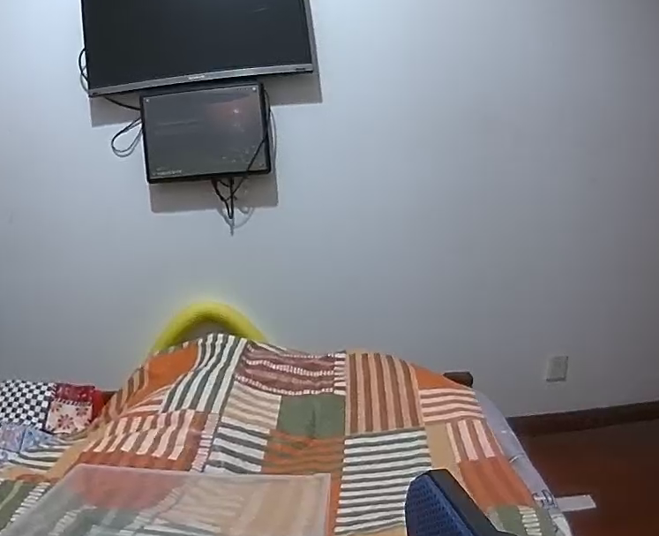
Q: Given the point at (335, 28) and the point at (103, 522), return the one farther from the camera.
A: Looks like the point at (335, 28).
Q: So how far away from us is the point at (198, 464) in this picture?
A: 702 mm or so.
Q: Is the gap between the camera and the point at (116, 520) smaller than 940 mm? (Y/N)
A: Y.
Q: Identify whichever of the point at (30, 532) and the point at (502, 381) lies farther from the camera.
A: The point at (502, 381) is more distant.
Q: Work out how far the point at (189, 226) is from the camera's viewpoint.
A: 1731 mm.
Q: distance from the point at (335, 28) to the point at (189, 226)?
A: About 818 mm apart.
